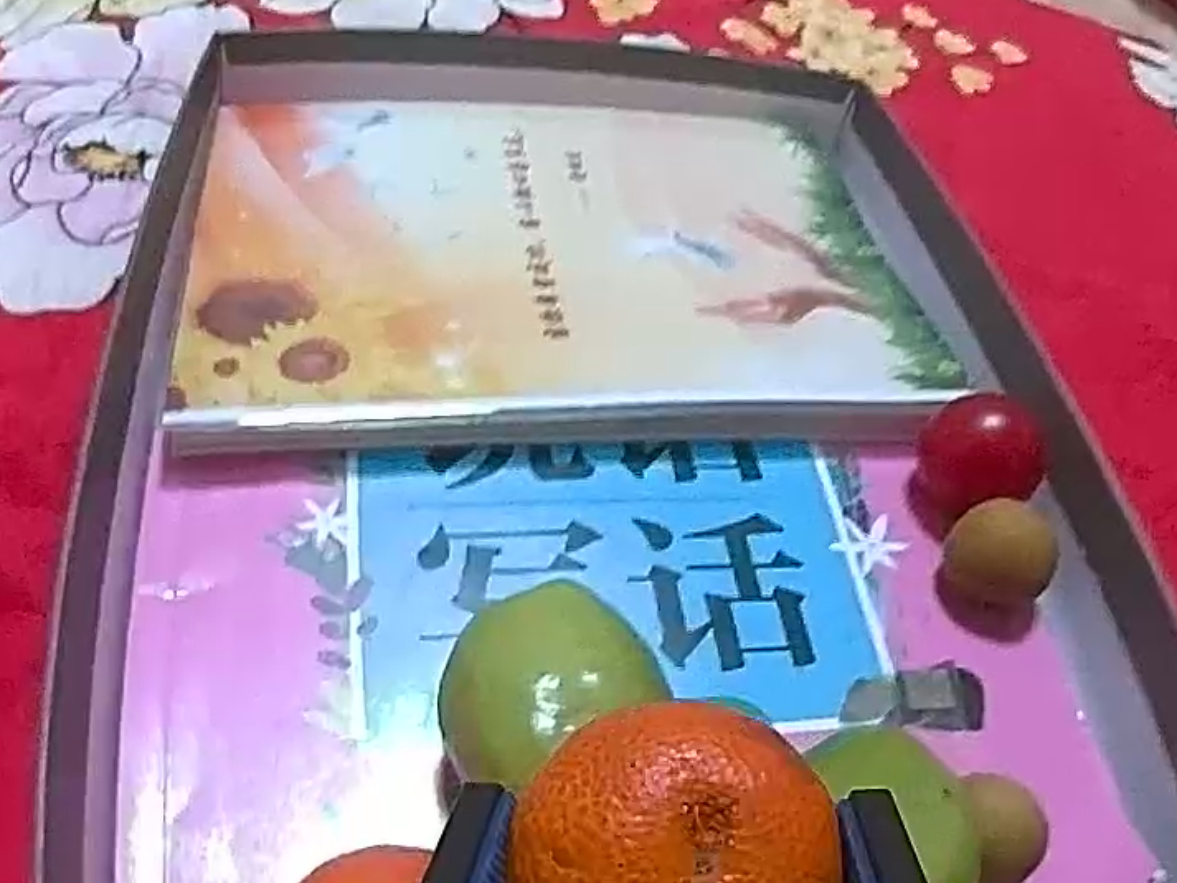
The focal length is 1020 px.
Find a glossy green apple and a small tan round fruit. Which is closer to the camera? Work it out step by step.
Glossy green apple: pixel (552, 679), depth ≈ 16.5 cm
Small tan round fruit: pixel (1001, 550), depth ≈ 22.9 cm
Comparison: 16.5 < 22.9
Closer: glossy green apple
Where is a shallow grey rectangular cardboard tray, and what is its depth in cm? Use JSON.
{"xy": [85, 563], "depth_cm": 16.6}
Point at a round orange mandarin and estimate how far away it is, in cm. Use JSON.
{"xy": [679, 864], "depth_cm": 10.0}
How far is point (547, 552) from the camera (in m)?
0.22
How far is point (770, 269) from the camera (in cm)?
28.6
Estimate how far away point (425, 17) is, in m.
0.34
